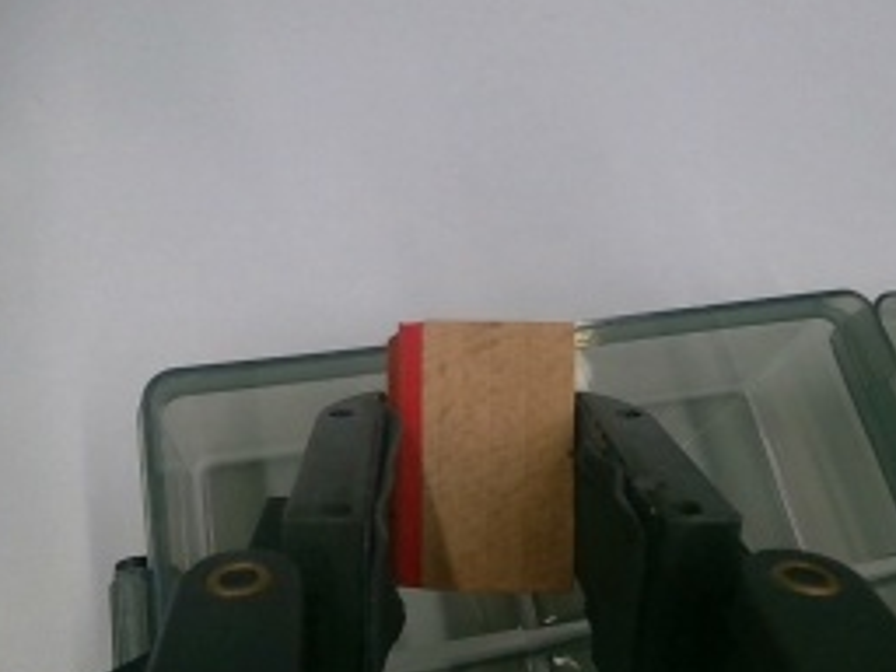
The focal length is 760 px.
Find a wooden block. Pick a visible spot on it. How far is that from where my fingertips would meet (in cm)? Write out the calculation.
Where the fingertips would meet: pixel (475, 450), depth ~ 11.2 cm
Wooden block: pixel (481, 372), depth ~ 8.3 cm
Forward = object depth - fingertip depth = 8.3 - 11.2 = -2.9 cm
Right of the fingertips ~ -0.2 cm
Down from the fingertips ~ -1.0 cm
Total distance = sqrt(forward**2 + right**2 + down**2) = sqrt((-2.9)**2 + (-0.2)**2 + (-1.0)**2) = 3.1 cm
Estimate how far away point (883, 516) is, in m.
0.143
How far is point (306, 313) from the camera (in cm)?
17.4
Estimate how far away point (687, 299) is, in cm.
18.7
